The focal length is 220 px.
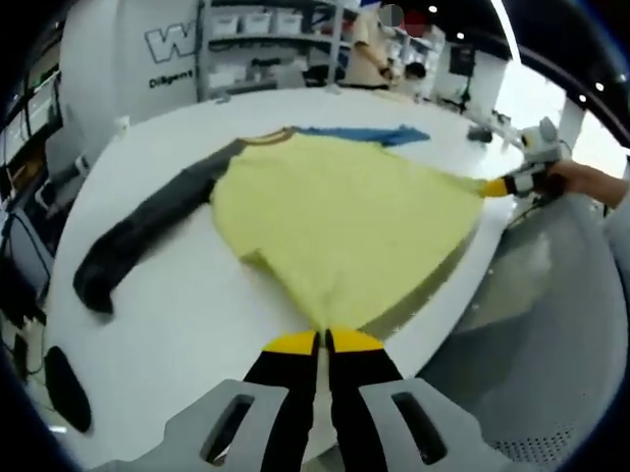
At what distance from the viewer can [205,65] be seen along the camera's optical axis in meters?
1.34

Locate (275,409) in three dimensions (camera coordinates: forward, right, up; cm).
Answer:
(4.8, -1.2, -5.1)

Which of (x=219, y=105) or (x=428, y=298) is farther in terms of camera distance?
(x=219, y=105)

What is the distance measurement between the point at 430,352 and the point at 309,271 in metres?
0.13

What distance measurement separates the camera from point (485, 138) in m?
0.70

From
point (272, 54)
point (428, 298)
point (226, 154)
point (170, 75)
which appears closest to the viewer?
point (428, 298)

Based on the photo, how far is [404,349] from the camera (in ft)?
0.51

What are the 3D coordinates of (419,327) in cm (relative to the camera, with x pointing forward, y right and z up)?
(16.8, 9.4, -8.4)

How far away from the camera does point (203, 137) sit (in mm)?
443

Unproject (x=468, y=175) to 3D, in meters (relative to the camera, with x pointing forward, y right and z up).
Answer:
(0.412, 0.368, 0.144)

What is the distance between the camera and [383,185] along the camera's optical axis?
0.31 metres

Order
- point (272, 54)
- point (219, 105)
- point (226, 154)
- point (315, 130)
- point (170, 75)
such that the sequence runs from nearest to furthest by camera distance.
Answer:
point (226, 154), point (315, 130), point (219, 105), point (170, 75), point (272, 54)

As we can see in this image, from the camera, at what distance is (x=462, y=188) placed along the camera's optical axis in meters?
0.31

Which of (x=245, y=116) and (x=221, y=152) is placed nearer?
(x=221, y=152)

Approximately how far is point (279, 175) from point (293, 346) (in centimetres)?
26.3

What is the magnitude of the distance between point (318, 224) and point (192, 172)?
236mm

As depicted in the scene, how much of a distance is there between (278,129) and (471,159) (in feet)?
1.87

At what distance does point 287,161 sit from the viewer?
34.2cm

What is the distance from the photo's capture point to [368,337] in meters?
0.09

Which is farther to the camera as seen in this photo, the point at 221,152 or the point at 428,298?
the point at 221,152

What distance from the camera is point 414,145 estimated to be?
1.615 ft

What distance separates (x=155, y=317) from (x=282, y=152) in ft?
1.07

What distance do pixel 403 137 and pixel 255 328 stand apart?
57.2cm
